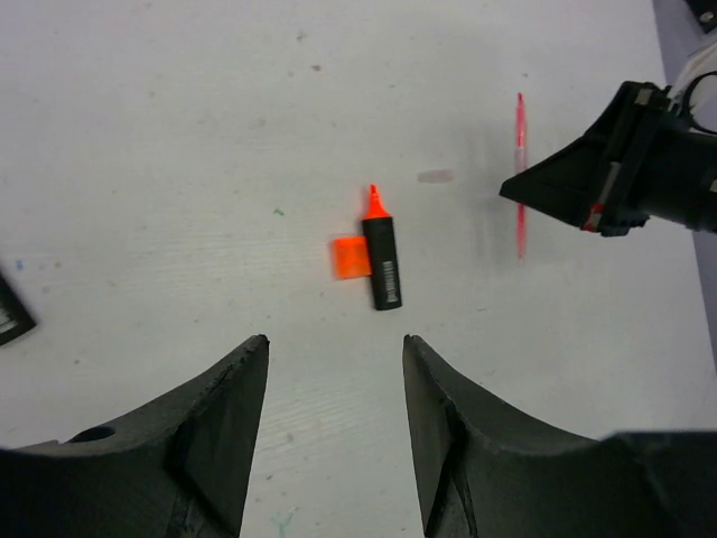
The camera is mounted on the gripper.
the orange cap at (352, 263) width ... 2.6 cm.
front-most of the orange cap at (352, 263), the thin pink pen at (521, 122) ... The orange cap.
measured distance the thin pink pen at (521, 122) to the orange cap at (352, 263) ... 25.7 cm.
